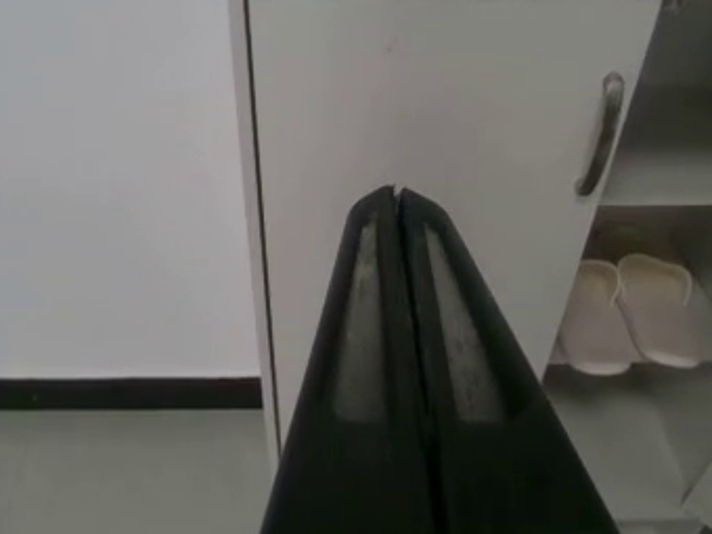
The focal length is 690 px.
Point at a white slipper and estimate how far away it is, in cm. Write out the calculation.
Position in the image: (652, 277)
Edges: (623, 313), (686, 308)
Span in the image = sqrt((686 - 623)**2 + (313 - 308)**2) = 63 px
Actual span ~ 7.8 cm
Depth = focal length * actual span / span in the image = 690 * 7.8 / 63 = 85.4 cm
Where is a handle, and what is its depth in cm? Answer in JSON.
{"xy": [610, 105], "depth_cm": 46.5}
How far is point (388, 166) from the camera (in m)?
0.49
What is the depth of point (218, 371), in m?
1.06
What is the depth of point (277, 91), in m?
0.45
